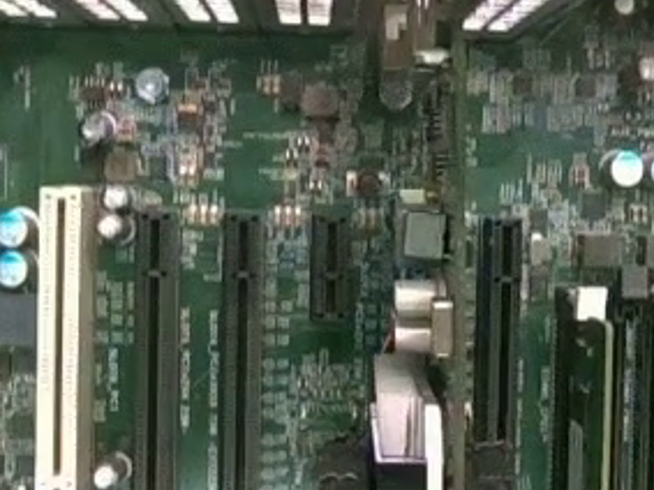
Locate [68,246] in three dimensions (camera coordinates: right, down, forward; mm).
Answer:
(-58, 0, 207)

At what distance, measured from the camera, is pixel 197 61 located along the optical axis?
0.714ft

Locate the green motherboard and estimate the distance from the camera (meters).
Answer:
(250, 160), 0.219 meters

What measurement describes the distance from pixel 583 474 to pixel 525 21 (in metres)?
0.108

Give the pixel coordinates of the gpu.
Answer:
[410, 414]

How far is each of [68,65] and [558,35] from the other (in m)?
0.119

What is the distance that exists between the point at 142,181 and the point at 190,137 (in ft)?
0.051

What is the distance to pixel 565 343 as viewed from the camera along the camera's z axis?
0.216 metres

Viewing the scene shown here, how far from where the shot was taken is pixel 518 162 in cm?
22.0

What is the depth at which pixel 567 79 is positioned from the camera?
0.718ft

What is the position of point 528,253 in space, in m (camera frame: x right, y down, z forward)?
(0.049, 0.002, 0.221)

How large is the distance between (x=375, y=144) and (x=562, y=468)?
0.091m

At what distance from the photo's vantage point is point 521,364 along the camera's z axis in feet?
0.732

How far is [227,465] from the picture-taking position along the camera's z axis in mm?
222

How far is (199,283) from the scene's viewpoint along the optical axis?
221mm

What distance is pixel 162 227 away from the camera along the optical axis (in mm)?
211
